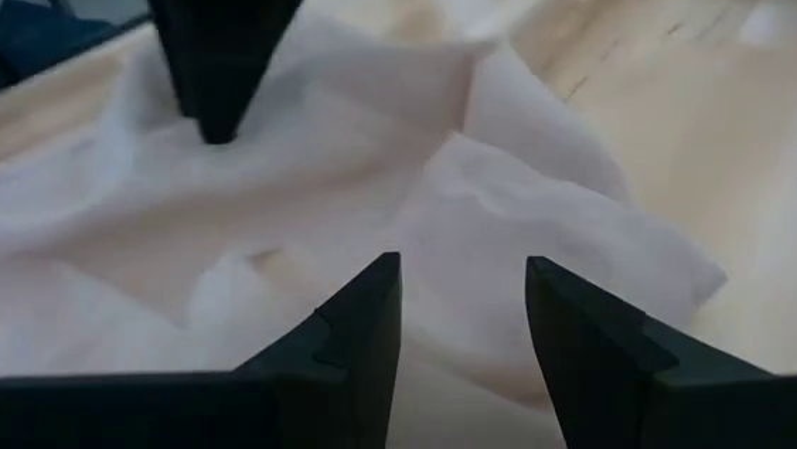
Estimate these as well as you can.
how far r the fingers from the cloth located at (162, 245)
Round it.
5 in

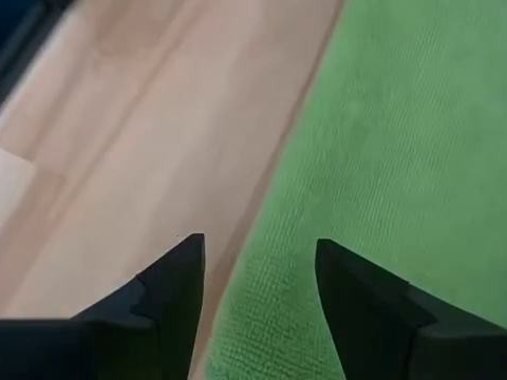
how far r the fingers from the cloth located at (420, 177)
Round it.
3 in

